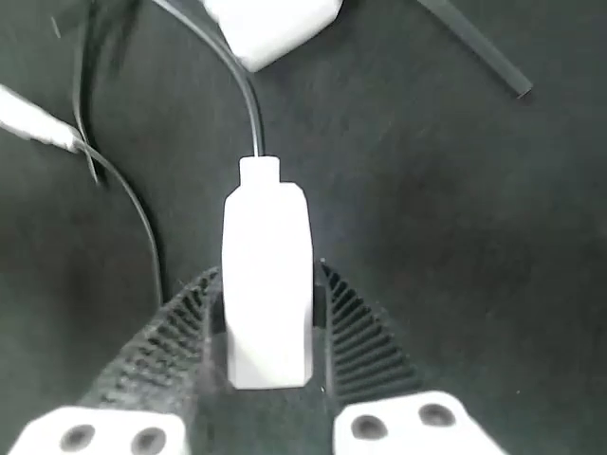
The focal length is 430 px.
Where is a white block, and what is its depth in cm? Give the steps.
Pixel: (267, 284)
Opposite edges: (222, 273), (312, 273)
Apparent size = 312 − 222 = 90 px
True size ≈ 2.4 cm
Depth = focal length × true size ÷ apparent size = 430 × 2.4 ÷ 90 = 11.5 cm
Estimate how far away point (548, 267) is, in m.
0.167
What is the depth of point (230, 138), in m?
0.199
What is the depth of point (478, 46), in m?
0.179
